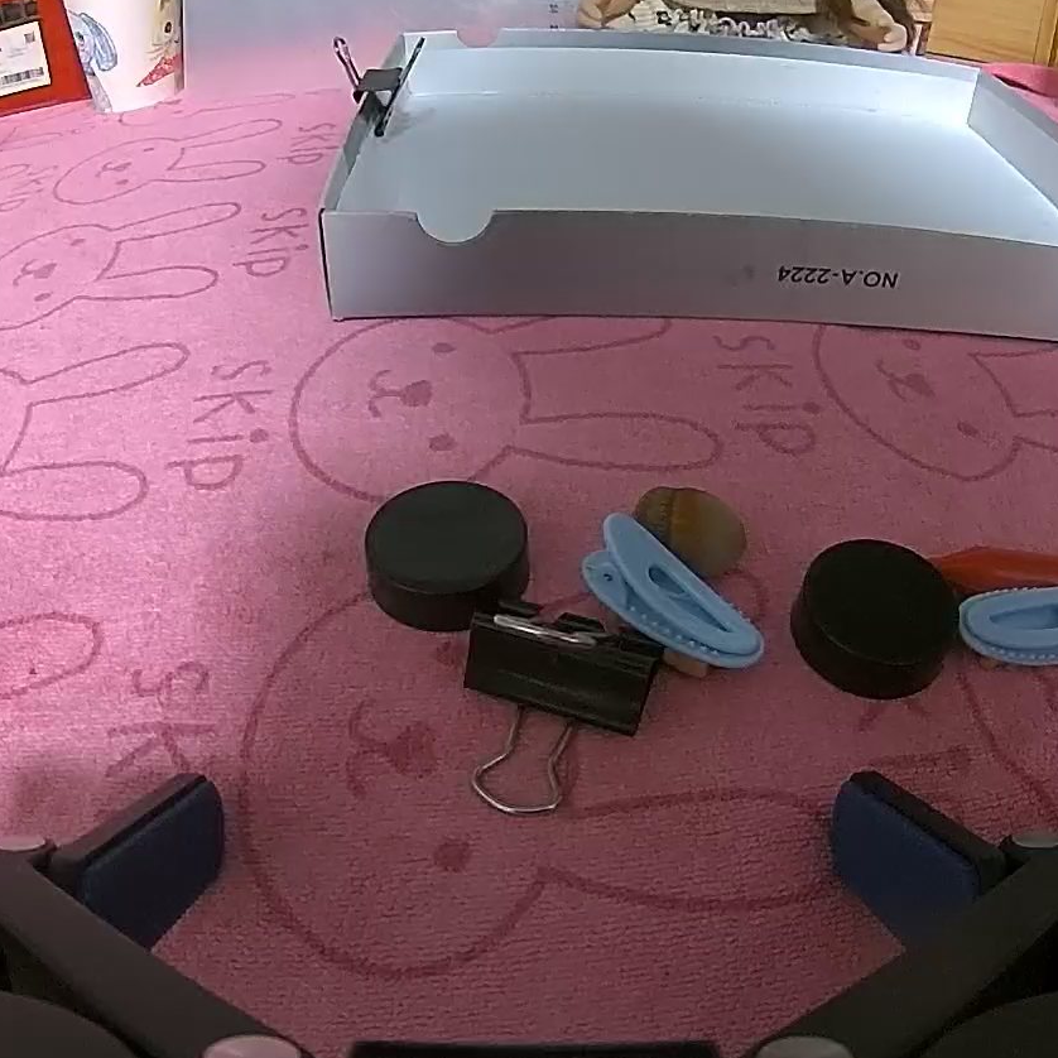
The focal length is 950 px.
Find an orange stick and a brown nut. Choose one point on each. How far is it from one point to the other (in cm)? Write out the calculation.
Orange stick: pixel (1004, 563), depth ≈ 18.9 cm
Brown nut: pixel (692, 527), depth ≈ 19.1 cm
Gap across the image ≈ 7.1 cm
Depth gap = 19.1 − 18.9 = 0.2 cm
Straight-line distance = √(gap across the image² + depth gap²) = √(7.1² + 0.2²) = 7.1 cm
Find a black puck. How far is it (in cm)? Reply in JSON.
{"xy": [447, 573], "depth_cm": 18.5}
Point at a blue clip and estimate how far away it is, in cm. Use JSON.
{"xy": [671, 606], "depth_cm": 17.9}
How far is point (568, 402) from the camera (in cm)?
24.2
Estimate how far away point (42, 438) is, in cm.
23.5
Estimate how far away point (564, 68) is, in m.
0.414
